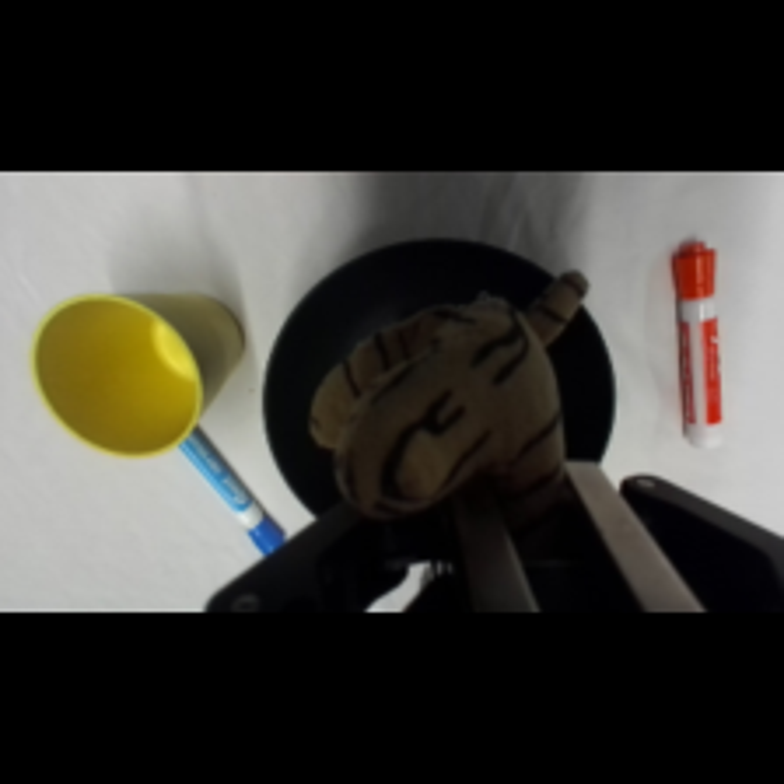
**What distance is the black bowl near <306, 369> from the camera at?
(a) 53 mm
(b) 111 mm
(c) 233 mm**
(c)

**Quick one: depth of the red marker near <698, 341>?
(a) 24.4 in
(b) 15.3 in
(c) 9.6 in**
(c)

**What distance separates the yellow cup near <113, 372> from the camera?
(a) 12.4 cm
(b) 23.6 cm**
(b)

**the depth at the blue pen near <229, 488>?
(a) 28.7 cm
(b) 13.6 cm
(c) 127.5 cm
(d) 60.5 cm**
(a)

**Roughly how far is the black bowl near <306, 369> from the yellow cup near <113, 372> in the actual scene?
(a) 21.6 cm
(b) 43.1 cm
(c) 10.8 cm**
(c)

